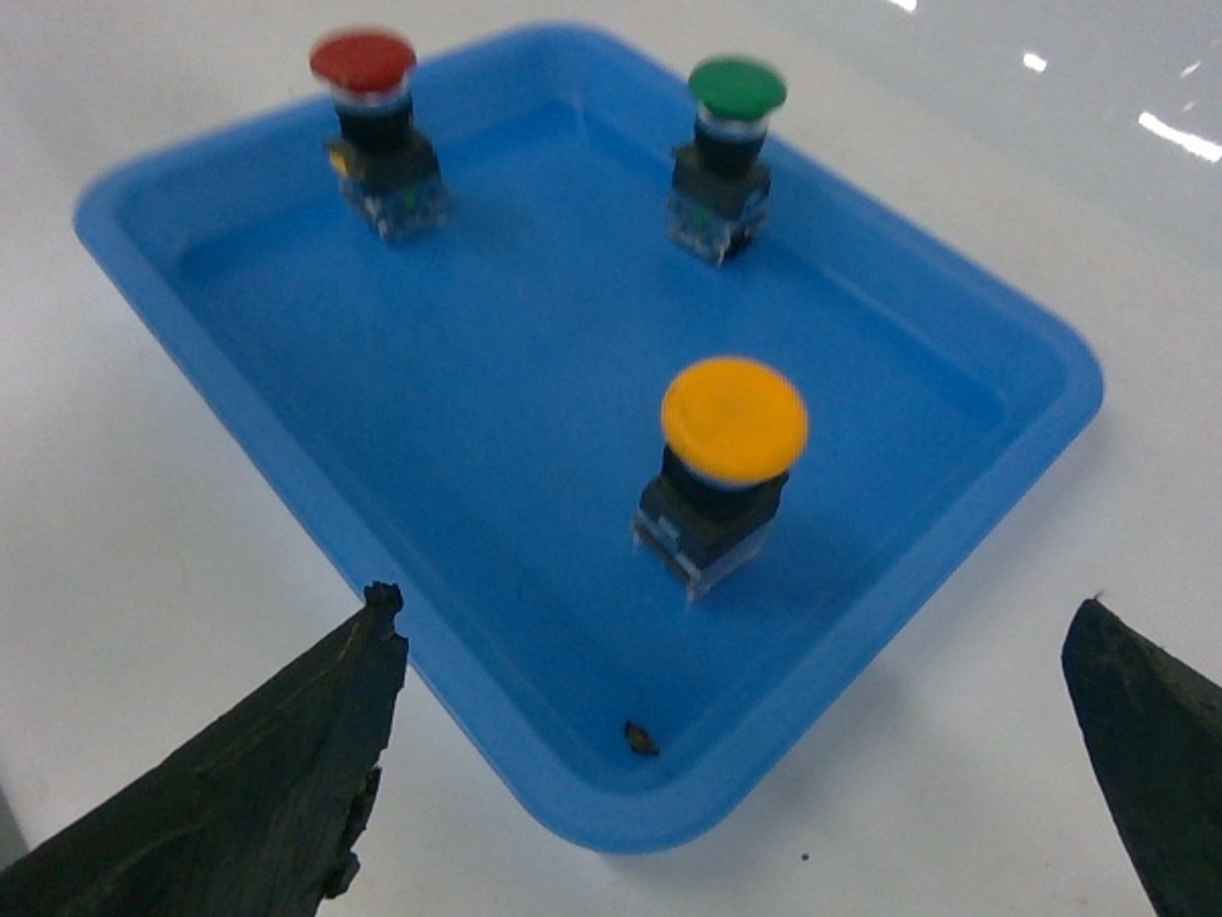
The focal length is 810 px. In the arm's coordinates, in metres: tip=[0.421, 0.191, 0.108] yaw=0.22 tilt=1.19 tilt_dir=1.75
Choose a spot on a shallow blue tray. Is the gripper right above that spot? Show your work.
Shallow blue tray: pixel (442, 395)
Spot straight below the gripper: (653, 829)
Error right in the picture ≈ -0.079 m
Error up in the picture ≈ 0.150 m
Picture right, in the arm's axes = (cos(yaw), sin(yaw)) = (cos(0.22), sin(0.22)) = (0.976, 0.218)
Picture up, in the arm's axes = (-sin(yaw), cos(yaw)) = (-0.218, 0.976)
Move = error right · picture right + error up · picture up = -0.079 · (0.976, 0.218) + 0.150 · (-0.218, 0.976) = (-0.110, 0.129) m
Goal = tip + move = (0.421, 0.191) + (-0.110, 0.129) = (0.311, 0.320) m
Distance to move = √((-0.110)² + 0.129²) = 0.170 m
Lined up (within 0.02 m)? 0.170 ≥ 0.02, so no
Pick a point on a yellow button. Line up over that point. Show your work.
Yellow button: pixel (735, 420)
Spot straight below the gripper: (653, 829)
Error right in the picture ≈ 0.014 m
Error up in the picture ≈ 0.086 m
Picture right, in the arm's axes = (cos(yaw), sin(yaw)) = (cos(0.22), sin(0.22)) = (0.976, 0.218)
Picture up, in the arm's axes = (-sin(yaw), cos(yaw)) = (-0.218, 0.976)
Move = error right · picture right + error up · picture up = 0.014 · (0.976, 0.218) + 0.086 · (-0.218, 0.976) = (-0.005, 0.087) m
Goal = tip + move = (0.421, 0.191) + (-0.005, 0.087) = (0.416, 0.278) m
Distance to move = √((-0.005)² + 0.087²) = 0.087 m
Already lined up (within 0.02 m)? 0.087 ≥ 0.02, so no
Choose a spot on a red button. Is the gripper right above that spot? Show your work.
Red button: pixel (361, 61)
Spot straight below the gripper: (653, 829)
Error right in the picture ≈ -0.116 m
Error up in the picture ≈ 0.244 m
Picture right, in the arm's axes = (cos(yaw), sin(yaw)) = (cos(0.22), sin(0.22)) = (0.976, 0.218)
Picture up, in the arm's axes = (-sin(yaw), cos(yaw)) = (-0.218, 0.976)
Move = error right · picture right + error up · picture up = -0.116 · (0.976, 0.218) + 0.244 · (-0.218, 0.976) = (-0.166, 0.213) m
Goal = tip + move = (0.421, 0.191) + (-0.166, 0.213) = (0.255, 0.404) m
Distance to move = √((-0.166)² + 0.213²) = 0.270 m
Lined up (within 0.02 m)? 0.270 ≥ 0.02, so no
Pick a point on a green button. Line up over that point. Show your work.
Green button: pixel (739, 88)
Spot straight below the gripper: (653, 829)
Error right in the picture ≈ 0.023 m
Error up in the picture ≈ 0.250 m
Picture right, in the arm's axes = (cos(yaw), sin(yaw)) = (cos(0.22), sin(0.22)) = (0.976, 0.218)
Picture up, in the arm's axes = (-sin(yaw), cos(yaw)) = (-0.218, 0.976)
Move = error right · picture right + error up · picture up = 0.023 · (0.976, 0.218) + 0.250 · (-0.218, 0.976) = (-0.032, 0.249) m
Goal = tip + move = (0.421, 0.191) + (-0.032, 0.249) = (0.389, 0.440) m
Distance to move = √((-0.032)² + 0.249²) = 0.251 m
Already lined up (within 0.02 m)? 0.251 ≥ 0.02, so no
